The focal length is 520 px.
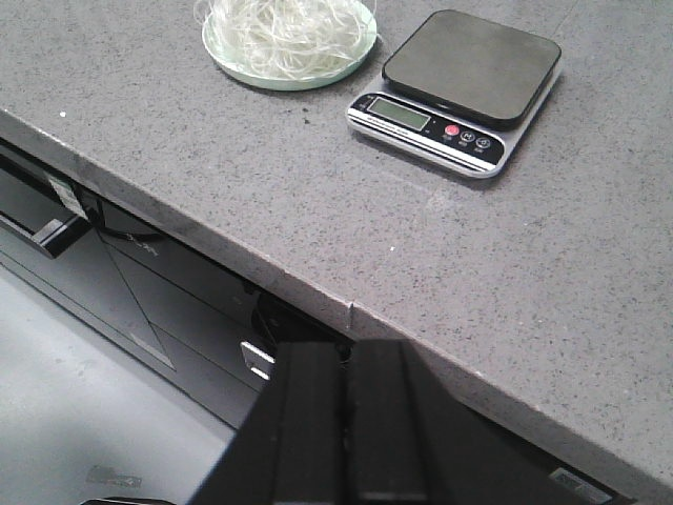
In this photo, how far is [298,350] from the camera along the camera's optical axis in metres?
0.103

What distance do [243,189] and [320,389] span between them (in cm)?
36.1

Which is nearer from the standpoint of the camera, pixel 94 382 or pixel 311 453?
pixel 311 453

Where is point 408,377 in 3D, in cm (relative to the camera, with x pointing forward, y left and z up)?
(9.5, -1.4, -2.5)

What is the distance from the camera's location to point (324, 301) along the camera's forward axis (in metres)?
0.386

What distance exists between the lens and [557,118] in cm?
49.7

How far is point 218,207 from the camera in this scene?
42.5 cm

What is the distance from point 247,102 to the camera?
20.03 inches

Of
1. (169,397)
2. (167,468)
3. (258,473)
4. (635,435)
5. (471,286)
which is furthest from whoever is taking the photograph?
(169,397)

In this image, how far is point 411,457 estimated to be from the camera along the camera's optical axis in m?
0.076

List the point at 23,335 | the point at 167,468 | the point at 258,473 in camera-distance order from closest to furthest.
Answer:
the point at 258,473 → the point at 167,468 → the point at 23,335

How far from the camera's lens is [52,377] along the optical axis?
1246 mm

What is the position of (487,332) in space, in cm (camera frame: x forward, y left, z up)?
(35.8, -10.6, -6.4)

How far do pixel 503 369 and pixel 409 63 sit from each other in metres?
0.293

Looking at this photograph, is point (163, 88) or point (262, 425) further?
point (163, 88)

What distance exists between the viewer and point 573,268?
0.391m

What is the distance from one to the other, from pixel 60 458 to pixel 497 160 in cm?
114.3

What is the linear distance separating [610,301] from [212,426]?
0.999m

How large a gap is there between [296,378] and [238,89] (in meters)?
0.470

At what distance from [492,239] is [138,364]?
1086 millimetres

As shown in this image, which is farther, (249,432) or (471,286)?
(471,286)

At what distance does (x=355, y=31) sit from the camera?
516 mm

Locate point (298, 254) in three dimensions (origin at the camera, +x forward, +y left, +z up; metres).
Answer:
(0.397, 0.027, -0.011)
